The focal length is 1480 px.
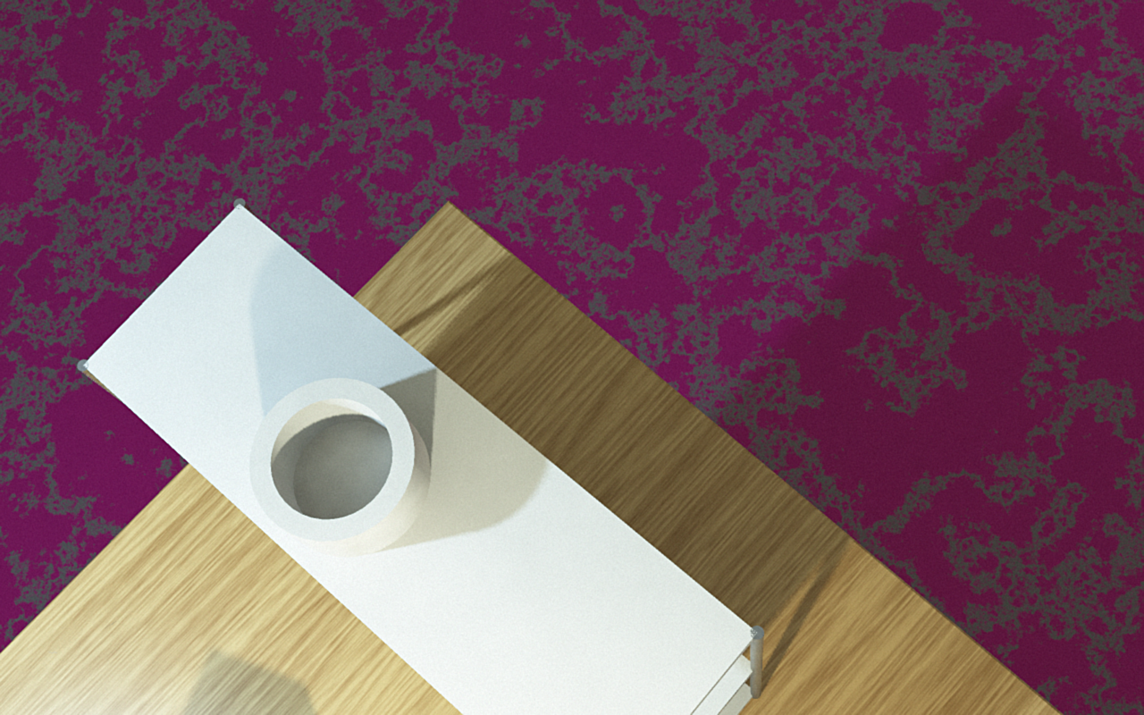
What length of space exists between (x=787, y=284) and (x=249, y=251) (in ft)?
4.627

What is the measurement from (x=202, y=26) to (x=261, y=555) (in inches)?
60.96

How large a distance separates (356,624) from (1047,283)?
1395mm

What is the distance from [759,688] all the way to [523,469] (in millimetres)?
318

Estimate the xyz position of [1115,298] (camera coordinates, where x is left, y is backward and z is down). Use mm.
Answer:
(-820, -2233, -90)

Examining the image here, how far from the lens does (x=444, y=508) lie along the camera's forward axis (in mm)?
929

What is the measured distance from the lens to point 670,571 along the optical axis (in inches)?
35.43

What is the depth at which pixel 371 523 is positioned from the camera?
88.1cm

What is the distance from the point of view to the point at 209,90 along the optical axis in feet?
8.314

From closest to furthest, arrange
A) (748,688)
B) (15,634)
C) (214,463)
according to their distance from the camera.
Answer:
(214,463), (748,688), (15,634)

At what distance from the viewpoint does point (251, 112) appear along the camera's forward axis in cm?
251.1

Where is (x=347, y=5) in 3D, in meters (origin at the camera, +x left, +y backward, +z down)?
(0.388, -2.558, -0.608)

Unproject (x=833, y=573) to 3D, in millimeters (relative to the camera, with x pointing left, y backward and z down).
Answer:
(-215, -1215, 177)

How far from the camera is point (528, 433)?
128.4 centimetres

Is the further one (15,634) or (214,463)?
(15,634)

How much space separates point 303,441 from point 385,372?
6.9cm

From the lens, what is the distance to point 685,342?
228.8 cm

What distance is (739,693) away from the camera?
3.870ft

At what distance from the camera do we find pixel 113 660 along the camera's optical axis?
1260 mm

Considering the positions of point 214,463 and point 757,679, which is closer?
point 214,463

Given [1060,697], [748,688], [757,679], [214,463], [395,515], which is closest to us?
[395,515]

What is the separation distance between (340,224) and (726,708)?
143.1cm

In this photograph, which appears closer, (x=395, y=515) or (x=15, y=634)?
(x=395, y=515)
